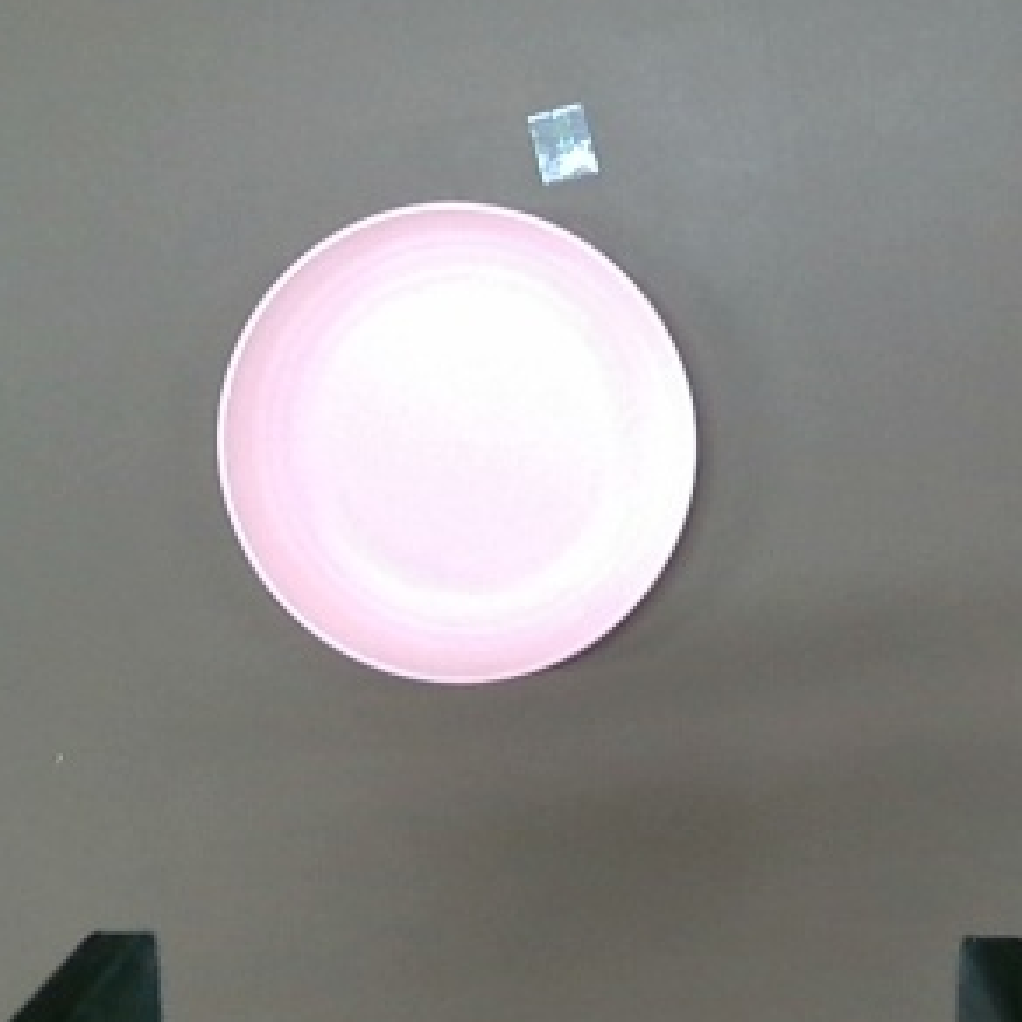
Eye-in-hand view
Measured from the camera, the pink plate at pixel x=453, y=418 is 566 mm away.
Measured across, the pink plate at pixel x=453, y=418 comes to 196 mm.
